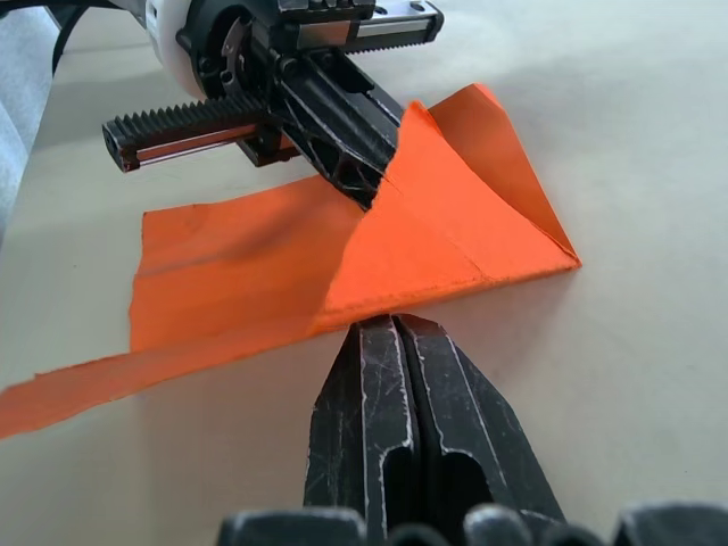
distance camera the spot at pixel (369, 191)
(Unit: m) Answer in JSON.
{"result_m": 0.123}
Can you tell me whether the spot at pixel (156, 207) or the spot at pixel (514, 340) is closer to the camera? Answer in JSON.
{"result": "spot at pixel (514, 340)"}
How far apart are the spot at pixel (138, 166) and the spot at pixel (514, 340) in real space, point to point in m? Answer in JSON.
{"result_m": 0.117}
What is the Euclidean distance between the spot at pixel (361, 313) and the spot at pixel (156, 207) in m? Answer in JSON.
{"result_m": 0.121}
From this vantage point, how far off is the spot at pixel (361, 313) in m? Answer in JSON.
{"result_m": 0.094}
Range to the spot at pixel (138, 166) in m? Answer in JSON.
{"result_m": 0.127}
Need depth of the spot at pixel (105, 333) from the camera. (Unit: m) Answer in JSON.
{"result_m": 0.140}
